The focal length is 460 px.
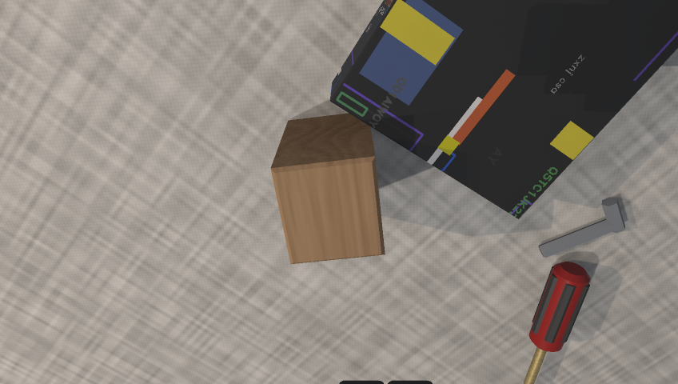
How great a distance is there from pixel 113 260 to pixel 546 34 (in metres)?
0.252

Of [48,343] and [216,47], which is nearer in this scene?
[216,47]

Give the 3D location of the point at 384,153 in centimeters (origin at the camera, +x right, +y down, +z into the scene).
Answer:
(2.3, -2.0, 23.9)

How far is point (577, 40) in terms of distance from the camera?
0.586 feet

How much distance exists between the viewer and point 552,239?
0.854 ft

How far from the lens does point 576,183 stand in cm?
24.5

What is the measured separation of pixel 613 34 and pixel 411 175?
4.25 inches

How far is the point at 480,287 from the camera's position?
0.276 meters

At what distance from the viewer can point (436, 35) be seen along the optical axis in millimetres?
178

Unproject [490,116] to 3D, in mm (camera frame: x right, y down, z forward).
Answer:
(63, -31, 192)

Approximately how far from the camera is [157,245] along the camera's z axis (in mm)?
265

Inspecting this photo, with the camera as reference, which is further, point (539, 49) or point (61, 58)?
point (61, 58)

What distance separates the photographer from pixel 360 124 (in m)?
0.209

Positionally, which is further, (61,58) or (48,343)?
(48,343)

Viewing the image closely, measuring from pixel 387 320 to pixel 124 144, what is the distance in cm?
18.2

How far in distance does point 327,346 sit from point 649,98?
227 millimetres

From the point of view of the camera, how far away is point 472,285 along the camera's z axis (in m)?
0.275

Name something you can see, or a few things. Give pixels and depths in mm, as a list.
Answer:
- screwdriver [556, 312]: 259 mm
- hex key [588, 231]: 251 mm
- block [328, 190]: 178 mm
